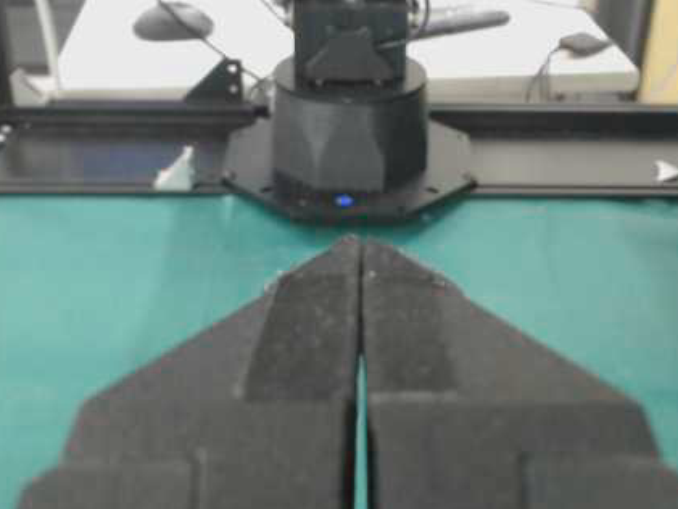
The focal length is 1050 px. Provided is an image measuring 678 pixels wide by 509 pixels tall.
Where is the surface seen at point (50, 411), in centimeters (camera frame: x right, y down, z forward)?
(-16.0, 8.7, 58.7)

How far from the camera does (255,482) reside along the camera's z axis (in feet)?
0.270

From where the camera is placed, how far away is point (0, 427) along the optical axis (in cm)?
57.6

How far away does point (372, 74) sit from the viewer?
74.2 cm

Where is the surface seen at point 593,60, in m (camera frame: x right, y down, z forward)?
(0.293, -0.224, 1.196)

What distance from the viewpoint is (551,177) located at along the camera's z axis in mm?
841

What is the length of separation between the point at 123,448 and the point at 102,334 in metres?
0.580

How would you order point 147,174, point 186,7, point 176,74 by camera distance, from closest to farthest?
point 147,174 → point 176,74 → point 186,7

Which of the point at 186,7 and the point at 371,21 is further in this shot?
the point at 186,7

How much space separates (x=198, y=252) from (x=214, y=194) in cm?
8.2

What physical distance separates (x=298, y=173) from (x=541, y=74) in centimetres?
47.2

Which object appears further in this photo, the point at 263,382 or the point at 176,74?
the point at 176,74

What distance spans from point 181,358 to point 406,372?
0.075 feet

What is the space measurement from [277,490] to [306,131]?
2.246 ft

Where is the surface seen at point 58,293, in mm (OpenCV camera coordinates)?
(-183, 26, 688)

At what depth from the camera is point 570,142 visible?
0.899m

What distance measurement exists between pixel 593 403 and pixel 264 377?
3.1cm

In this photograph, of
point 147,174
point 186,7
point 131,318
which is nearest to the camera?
point 131,318

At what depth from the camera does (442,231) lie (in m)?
0.763

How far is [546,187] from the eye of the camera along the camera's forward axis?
0.816 metres

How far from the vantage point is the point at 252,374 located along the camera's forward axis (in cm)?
10.1

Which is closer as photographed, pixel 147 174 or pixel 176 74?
pixel 147 174

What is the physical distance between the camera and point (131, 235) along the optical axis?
0.752 m
